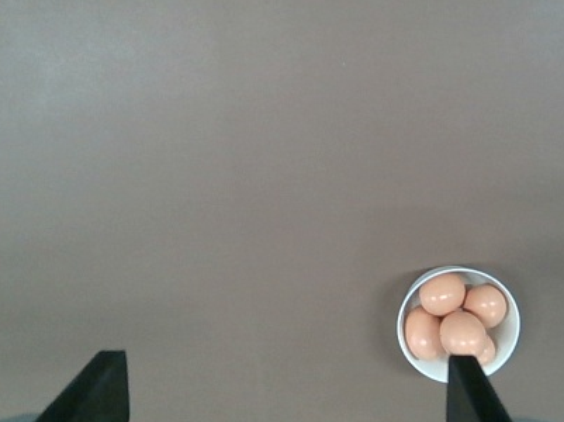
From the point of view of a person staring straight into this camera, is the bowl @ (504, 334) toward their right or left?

left

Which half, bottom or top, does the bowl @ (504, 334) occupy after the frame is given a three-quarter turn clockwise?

top

